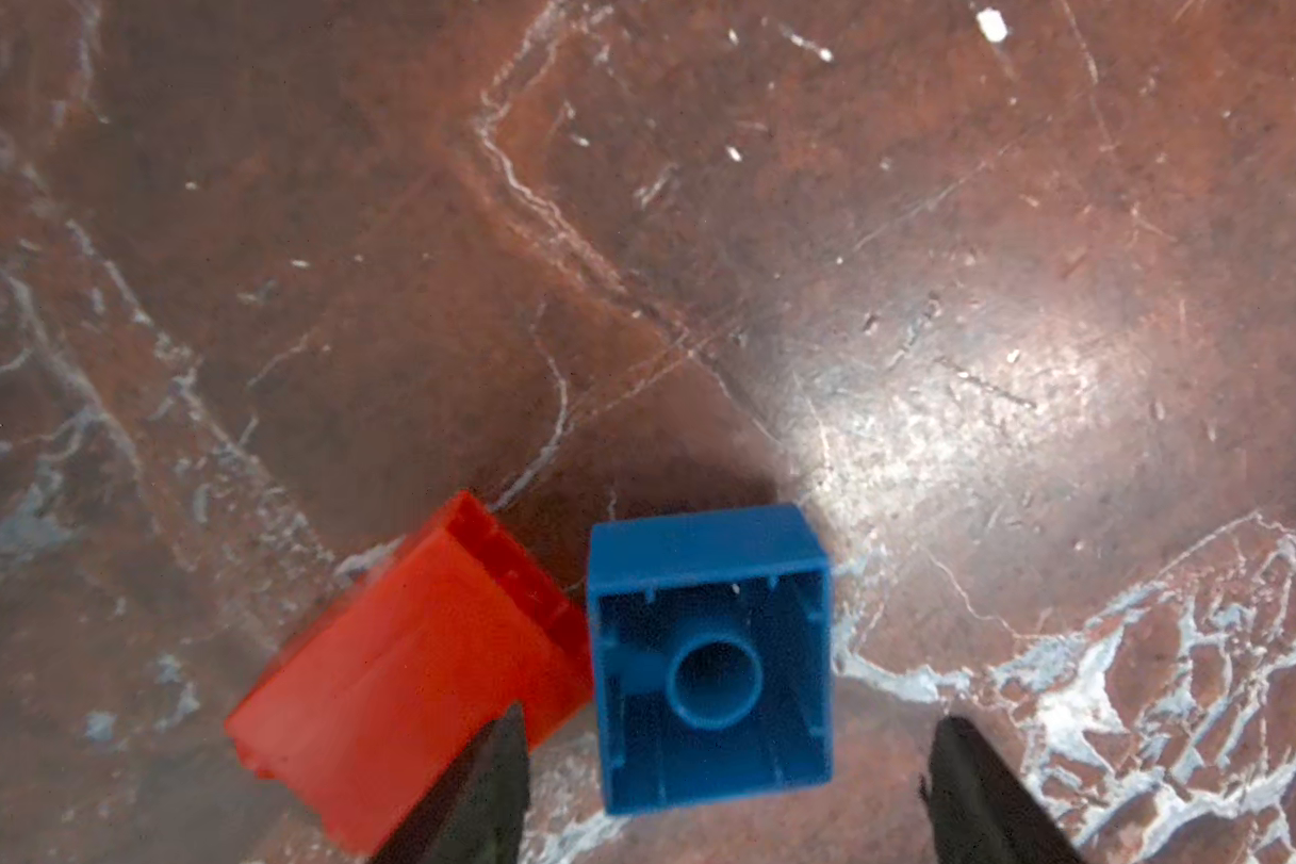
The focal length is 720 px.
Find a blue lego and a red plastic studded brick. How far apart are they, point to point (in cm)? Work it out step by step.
Blue lego: pixel (705, 586), depth ≈ 10.3 cm
Red plastic studded brick: pixel (457, 635), depth ≈ 9.7 cm
Offset across the image ≈ 3.4 cm
Depth offset = 10.3 - 9.7 = 0.6 cm
Distance = √(offset across the image² + depth offset²) = √(3.4² + 0.6²) = 3.5 cm
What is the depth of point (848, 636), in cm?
12.4
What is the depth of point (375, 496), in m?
0.108
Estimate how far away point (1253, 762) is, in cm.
14.2
